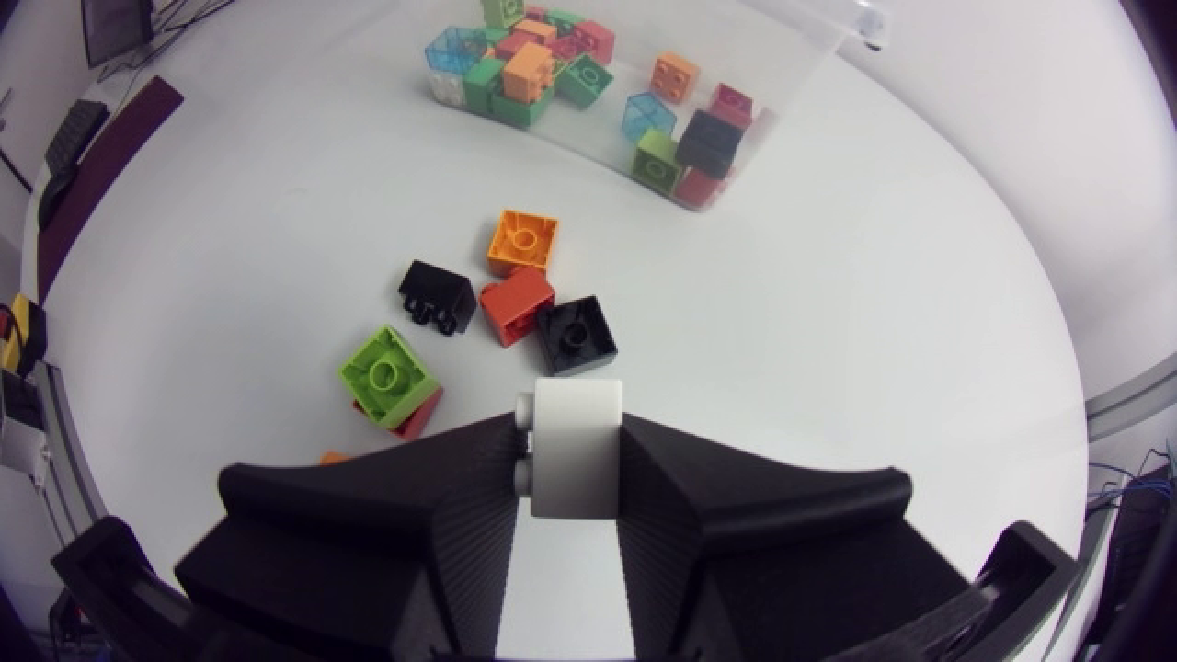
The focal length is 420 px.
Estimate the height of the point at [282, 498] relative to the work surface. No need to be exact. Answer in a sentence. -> It's 6 inches up.
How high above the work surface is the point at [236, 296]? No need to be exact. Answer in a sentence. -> It's 0 inches up.
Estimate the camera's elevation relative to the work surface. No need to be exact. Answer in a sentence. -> The camera is at 8 inches.
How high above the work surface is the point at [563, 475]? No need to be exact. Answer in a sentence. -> It's 4 inches up.
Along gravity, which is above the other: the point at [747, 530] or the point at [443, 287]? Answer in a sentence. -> It's the point at [747, 530].
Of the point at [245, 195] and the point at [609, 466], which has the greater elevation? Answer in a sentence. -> It's the point at [609, 466].
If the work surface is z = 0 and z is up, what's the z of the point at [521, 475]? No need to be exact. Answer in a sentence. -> It's 4 inches up.
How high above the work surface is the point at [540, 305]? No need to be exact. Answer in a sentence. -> Its height is 1 inch.
